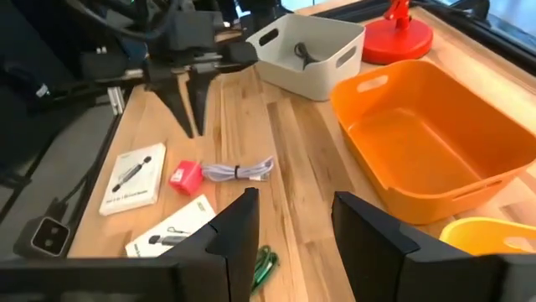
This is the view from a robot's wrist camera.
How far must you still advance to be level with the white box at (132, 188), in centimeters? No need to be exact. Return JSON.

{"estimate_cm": 27}

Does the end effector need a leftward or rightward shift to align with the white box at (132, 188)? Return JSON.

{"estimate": "left"}

